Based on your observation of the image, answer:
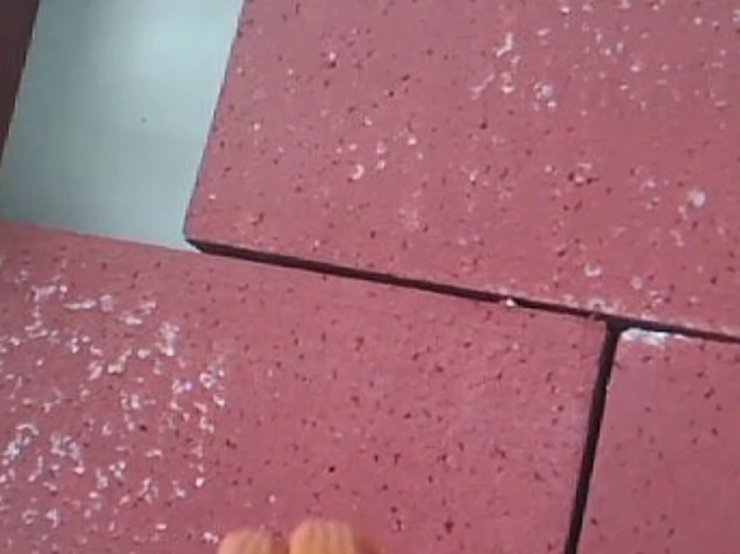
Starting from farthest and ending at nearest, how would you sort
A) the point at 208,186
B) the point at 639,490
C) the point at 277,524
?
the point at 208,186
the point at 277,524
the point at 639,490

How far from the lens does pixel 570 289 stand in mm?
274

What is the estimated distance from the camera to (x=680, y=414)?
0.258 m

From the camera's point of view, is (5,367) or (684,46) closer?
(684,46)

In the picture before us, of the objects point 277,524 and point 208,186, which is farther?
point 208,186

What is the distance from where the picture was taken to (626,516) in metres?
0.255

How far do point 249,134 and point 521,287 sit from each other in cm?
9.3

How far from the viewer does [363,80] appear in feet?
1.003

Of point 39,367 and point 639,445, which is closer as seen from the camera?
point 639,445

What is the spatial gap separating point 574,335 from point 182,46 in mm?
190

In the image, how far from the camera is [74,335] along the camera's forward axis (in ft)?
1.025

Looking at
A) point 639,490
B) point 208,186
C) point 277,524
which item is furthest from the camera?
point 208,186

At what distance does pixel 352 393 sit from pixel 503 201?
0.065 m

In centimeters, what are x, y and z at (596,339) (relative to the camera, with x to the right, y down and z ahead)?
(5.6, 1.6, 26.8)

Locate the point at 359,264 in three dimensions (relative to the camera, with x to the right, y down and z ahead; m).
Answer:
(-0.003, -0.004, 0.293)

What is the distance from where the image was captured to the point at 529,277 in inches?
10.93

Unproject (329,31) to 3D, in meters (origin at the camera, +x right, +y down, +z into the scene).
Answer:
(-0.012, -0.071, 0.313)

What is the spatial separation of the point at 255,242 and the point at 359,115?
0.152ft

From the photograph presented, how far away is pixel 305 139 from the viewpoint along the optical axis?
0.307 metres

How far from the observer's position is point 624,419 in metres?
0.261

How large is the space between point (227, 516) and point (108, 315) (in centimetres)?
7.1

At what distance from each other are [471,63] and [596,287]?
72 millimetres

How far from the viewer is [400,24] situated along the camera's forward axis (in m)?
0.306
